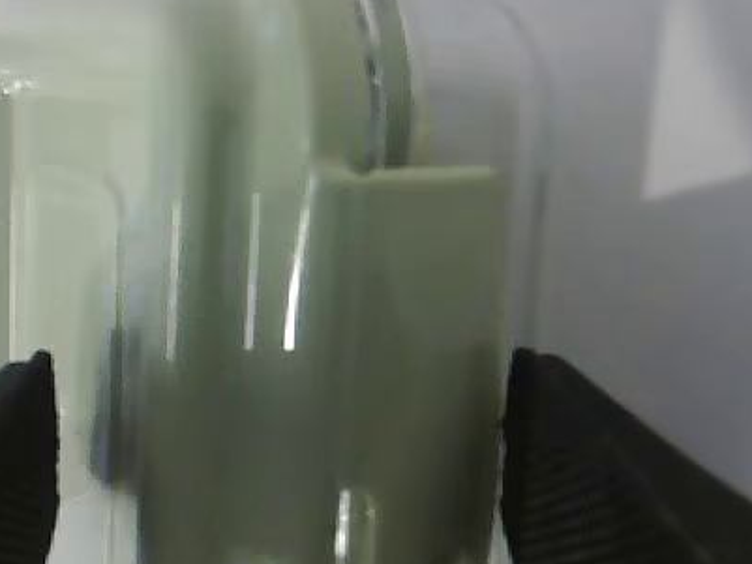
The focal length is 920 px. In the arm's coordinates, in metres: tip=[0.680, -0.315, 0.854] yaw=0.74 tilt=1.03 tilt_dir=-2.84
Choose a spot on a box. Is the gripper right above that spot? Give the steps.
Box: at (252, 313)
Where the gripper would land: (274, 413)
Offset right in the image ≈ 0.020 m (measured parallel to the ground, though from here the point appears left of the landing spot)
Offset up in the image ≈ 0.018 m
Image right, in the arm's axes = (cos(yaw), sin(yaw)) = (cos(0.74), sin(0.74)) = (0.738, 0.674)
Image up, in the arm's axes = (-sin(yaw), cos(yaw)) = (-0.674, 0.738)
Move = offset right × image right + offset up × image up = 0.020 × (0.738, 0.674) + 0.018 × (-0.674, 0.738) = (0.003, 0.027) m
New position = tip + move = (0.680, -0.315) + (0.003, 0.027) = (0.683, -0.288) m
Distance to move = √(0.003² + 0.027²) = 0.027 m
Lined up (within 0.02 m)? 0.027 ≥ 0.02, so no
